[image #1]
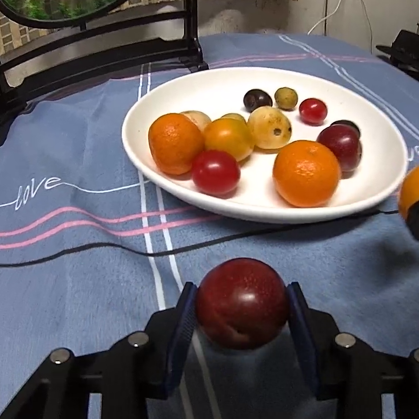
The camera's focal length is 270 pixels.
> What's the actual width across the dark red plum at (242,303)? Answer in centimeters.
3.8
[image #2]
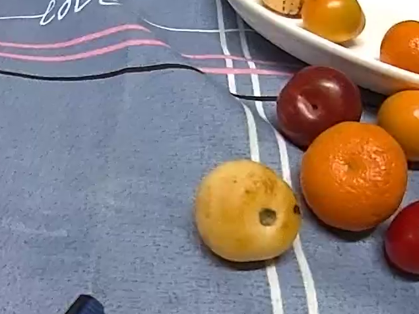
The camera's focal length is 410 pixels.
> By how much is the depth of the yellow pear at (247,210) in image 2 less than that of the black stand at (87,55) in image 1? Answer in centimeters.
18.4
